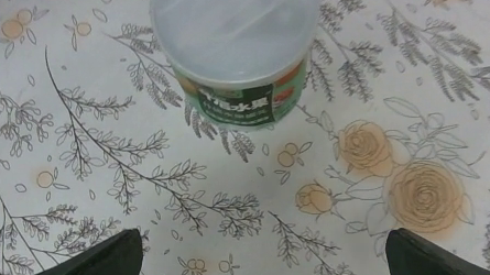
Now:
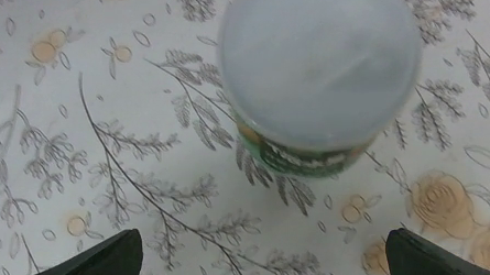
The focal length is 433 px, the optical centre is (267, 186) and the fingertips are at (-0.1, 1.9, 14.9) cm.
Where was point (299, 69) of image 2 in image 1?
[219, 21]
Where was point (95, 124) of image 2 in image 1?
[59, 91]
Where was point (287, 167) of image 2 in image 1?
[223, 115]
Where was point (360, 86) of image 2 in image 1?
[270, 33]
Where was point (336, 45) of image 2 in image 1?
[249, 0]
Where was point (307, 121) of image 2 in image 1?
[226, 63]
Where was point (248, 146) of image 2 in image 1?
[192, 102]
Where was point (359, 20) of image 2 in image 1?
out of view
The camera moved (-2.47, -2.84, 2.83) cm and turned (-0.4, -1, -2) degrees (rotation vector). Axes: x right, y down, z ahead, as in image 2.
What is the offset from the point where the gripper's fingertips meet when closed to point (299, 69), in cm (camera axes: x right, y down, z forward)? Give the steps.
Same point in image 1: (219, 21)
Lens distortion: small
With the camera's turn undone = (219, 21) rotated by (0.4, 1, 2) degrees = (232, 16)
Parallax in x = 232 - 299 = -67 px
Pixels from centre = 232 - 267 = -35 px
Depth = (focal length * move right - pixels from centre * move ahead) / parallax = (433 * (-2.47) - (-35) * 2.83) / (-67) = (-1069.51 - (-99.05)) / (-67) = -970.46 / (-67) = 14.5 cm
Right of the camera = (x - centre x) * depth / focal length = (299 - 267) * 14.5 / 433 = 1.1 cm
Down from the camera = (y - centre y) * depth / focal length = (69 - 186) * 14.5 / 433 = -3.9 cm
Offset = (right, down, depth) - fingertips = (1.1, -3.9, 14.5) - (-0.1, 1.9, 14.9) = (1.2, -5.8, -0.4) cm
If I closed now, would that point be between the fingertips? no
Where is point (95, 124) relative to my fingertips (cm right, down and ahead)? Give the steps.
Same point in image 1: (59, 91)
Lens distortion: small
With the camera's turn undone = (59, 91) rotated by (0.4, 1, 2) degrees = (71, 82)
Parallax in y = 82 - 124 = -42 px
Pixels from centre = 82 - 186 = -104 px
Depth = (focal length * move down - pixels from centre * move ahead) / parallax = (433 * (-2.84) - (-104) * 2.83) / (-42) = (-1229.72 - (-294.32)) / (-42) = -935.4 / (-42) = 22.3 cm
Right of the camera = (x - centre x) * depth / focal length = (95 - 267) * 22.3 / 433 = -8.9 cm
Down from the camera = (y - centre y) * depth / focal length = (124 - 186) * 22.3 / 433 = -3.2 cm
Offset = (right, down, depth) - fingertips = (-8.9, -3.2, 22.3) - (-0.1, 1.9, 14.9) = (-8.8, -5.1, 7.4) cm
If I closed now, would that point be between the fingertips? no
